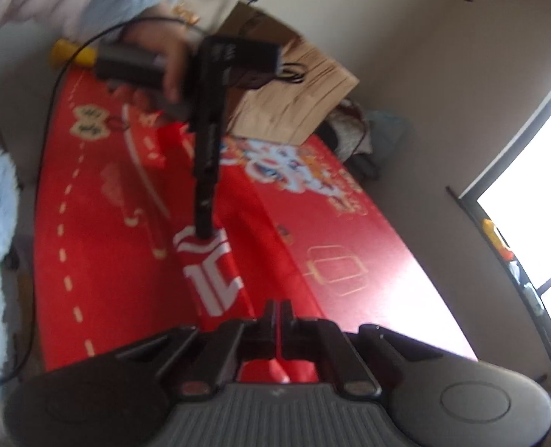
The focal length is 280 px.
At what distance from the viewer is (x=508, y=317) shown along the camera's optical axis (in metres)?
0.988

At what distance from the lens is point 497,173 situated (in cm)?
109.5

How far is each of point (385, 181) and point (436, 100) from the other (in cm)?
55.8

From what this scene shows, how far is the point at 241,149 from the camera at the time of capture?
516 mm

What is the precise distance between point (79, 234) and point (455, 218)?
146.5 cm

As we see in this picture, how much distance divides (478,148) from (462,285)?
70.1 cm

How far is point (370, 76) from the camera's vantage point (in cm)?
140.4

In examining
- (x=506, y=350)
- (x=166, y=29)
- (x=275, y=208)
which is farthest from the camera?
(x=506, y=350)

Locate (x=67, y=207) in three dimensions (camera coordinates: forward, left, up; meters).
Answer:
(0.216, 0.200, 0.019)

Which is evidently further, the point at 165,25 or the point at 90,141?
the point at 90,141

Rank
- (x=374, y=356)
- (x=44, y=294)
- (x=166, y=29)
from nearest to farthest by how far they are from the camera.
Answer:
(x=374, y=356) → (x=44, y=294) → (x=166, y=29)

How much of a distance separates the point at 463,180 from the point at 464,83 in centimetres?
55.0

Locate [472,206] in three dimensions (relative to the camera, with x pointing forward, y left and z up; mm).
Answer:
(1181, -1006, 103)

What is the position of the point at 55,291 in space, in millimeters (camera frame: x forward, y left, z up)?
(163, 170, -49)

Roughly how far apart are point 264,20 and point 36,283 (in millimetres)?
484

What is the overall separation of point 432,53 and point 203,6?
4.027ft

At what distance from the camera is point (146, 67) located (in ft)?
0.621

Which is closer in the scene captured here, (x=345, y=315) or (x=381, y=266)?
(x=345, y=315)

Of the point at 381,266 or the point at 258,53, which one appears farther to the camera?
the point at 381,266

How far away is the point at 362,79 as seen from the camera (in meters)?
1.406

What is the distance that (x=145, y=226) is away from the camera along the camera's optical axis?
263mm

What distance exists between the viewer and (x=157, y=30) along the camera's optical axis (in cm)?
18.4

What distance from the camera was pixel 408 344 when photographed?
2.81 inches
